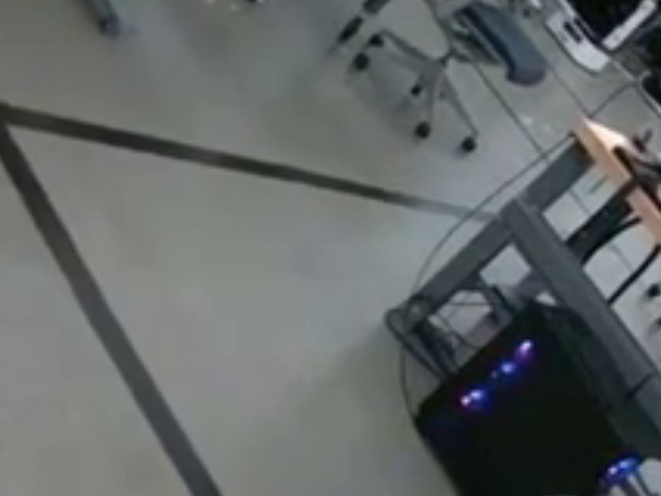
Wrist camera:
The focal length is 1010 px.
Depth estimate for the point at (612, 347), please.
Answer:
2549 millimeters
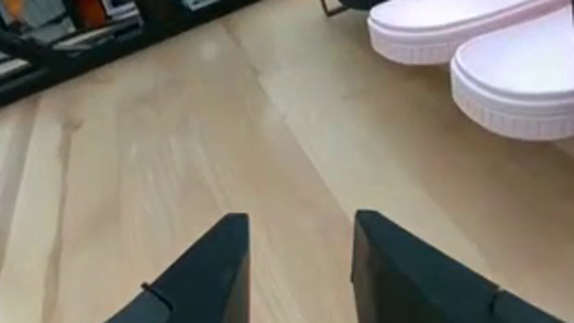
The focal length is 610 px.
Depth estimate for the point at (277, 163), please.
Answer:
436 millimeters
